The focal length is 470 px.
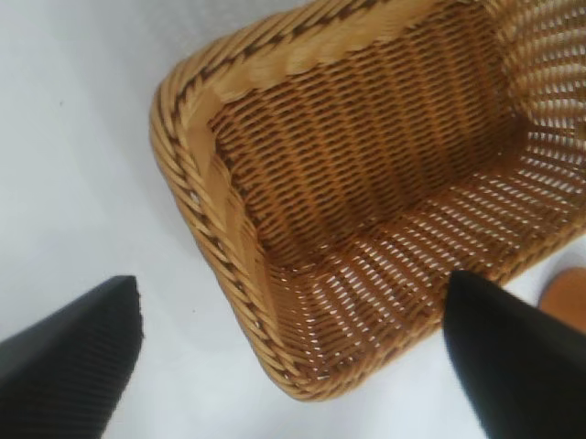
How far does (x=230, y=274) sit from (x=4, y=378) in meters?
0.143

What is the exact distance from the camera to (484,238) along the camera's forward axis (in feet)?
0.976

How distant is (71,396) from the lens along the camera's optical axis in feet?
0.291

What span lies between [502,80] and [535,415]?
0.301 metres

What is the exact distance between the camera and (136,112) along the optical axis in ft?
0.909

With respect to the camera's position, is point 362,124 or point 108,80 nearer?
point 108,80

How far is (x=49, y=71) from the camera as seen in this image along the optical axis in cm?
25.7

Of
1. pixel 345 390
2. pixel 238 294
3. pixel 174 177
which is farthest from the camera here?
pixel 345 390

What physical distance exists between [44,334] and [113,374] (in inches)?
0.98

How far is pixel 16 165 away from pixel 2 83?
44 millimetres

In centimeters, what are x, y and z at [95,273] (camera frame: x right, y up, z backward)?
(-12.4, -4.1, -29.0)

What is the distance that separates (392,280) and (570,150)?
0.154m

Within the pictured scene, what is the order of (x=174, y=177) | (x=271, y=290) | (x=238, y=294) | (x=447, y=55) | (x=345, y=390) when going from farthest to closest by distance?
(x=447, y=55) → (x=271, y=290) → (x=345, y=390) → (x=238, y=294) → (x=174, y=177)

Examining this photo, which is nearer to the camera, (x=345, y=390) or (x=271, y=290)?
(x=345, y=390)

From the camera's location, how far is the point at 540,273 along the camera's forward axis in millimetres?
427

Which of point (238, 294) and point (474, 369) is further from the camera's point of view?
point (238, 294)

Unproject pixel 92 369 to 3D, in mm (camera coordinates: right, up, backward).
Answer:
(-42, -33, -97)

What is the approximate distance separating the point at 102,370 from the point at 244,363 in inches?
10.02

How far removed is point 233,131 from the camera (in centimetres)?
27.8

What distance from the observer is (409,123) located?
321 mm

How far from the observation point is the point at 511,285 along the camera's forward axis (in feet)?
1.369

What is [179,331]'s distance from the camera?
0.319 metres

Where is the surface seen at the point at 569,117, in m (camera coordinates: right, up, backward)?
(0.182, 0.060, -0.320)
